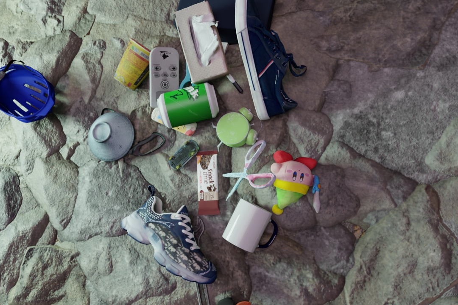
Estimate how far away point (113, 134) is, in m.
0.994
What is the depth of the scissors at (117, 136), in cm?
104.7
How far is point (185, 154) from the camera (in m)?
0.965
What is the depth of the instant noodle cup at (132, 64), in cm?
103.0
